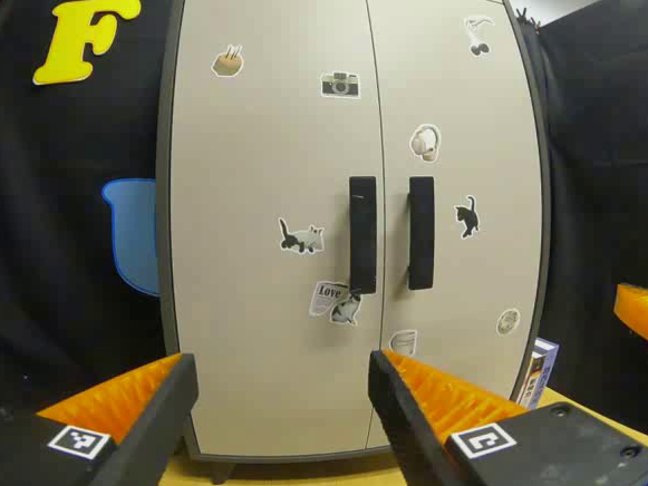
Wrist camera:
Operator: Depth to the tall pale shoe cabinet at 348,209, please. Reply in plain English.
Robot: Looks like 41.4 cm.
Operator: Give me the range from the camera to the spot at pixel 182,29. Reply in plain English.
Robot: 35.2 cm.
Operator: Give me the depth of the spot at pixel 167,340. Reply in plain English.
Robot: It's 40.3 cm away.
